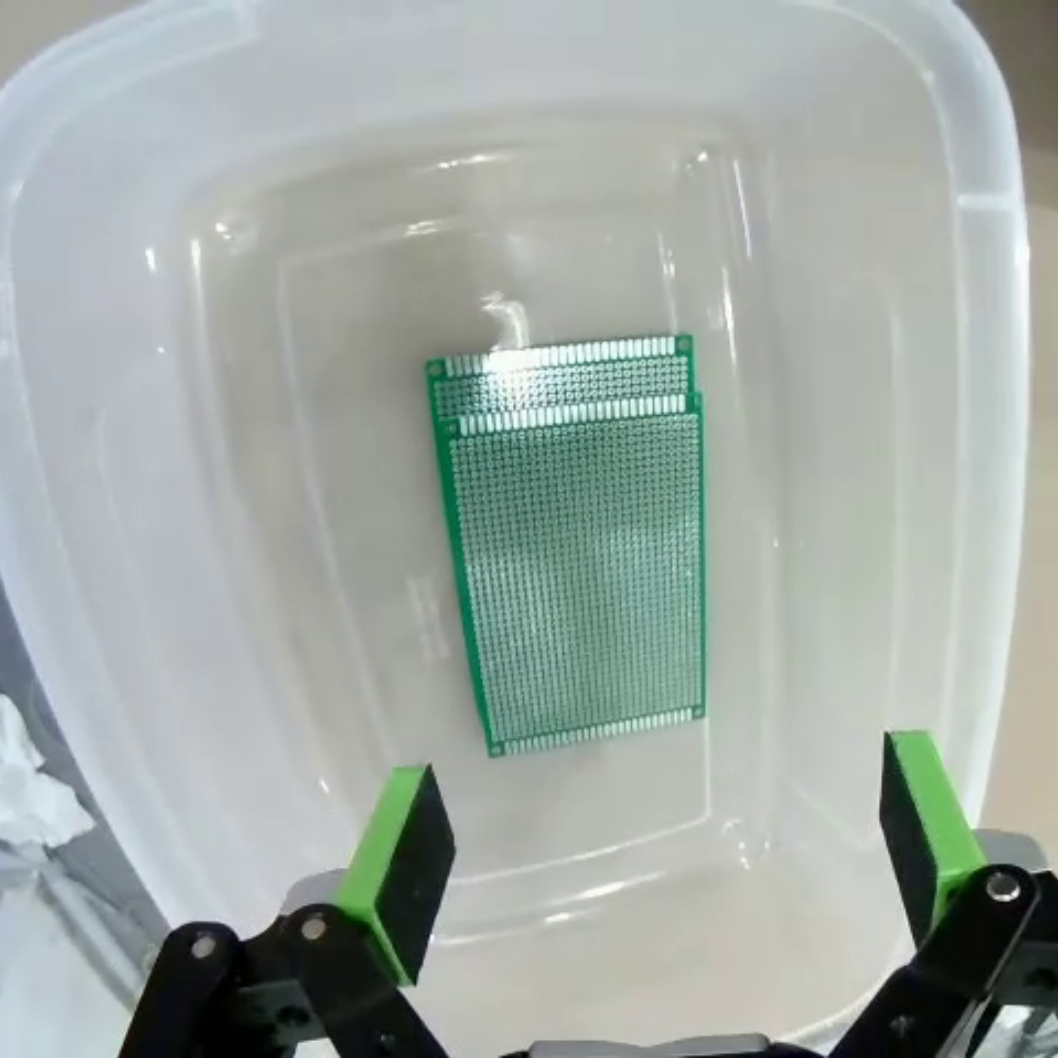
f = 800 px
distance camera to the light green PCB seen at column 567, row 461 - 24.6 centimetres
the light green PCB seen at column 567, row 461 physical width - 8.2 centimetres
